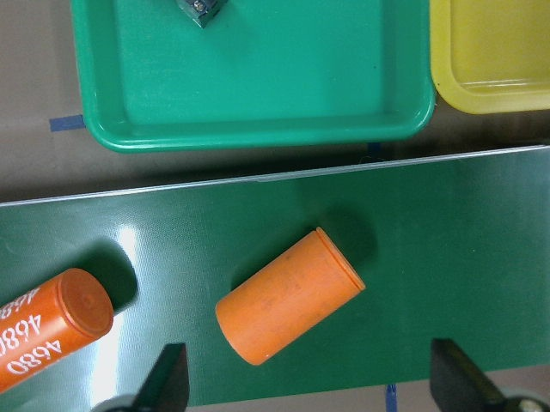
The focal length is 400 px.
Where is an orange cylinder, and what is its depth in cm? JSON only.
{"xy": [310, 281], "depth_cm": 23.0}
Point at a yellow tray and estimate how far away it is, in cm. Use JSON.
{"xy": [490, 43], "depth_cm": 30.5}
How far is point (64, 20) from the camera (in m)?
0.295
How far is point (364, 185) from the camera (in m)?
0.254
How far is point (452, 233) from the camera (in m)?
0.260
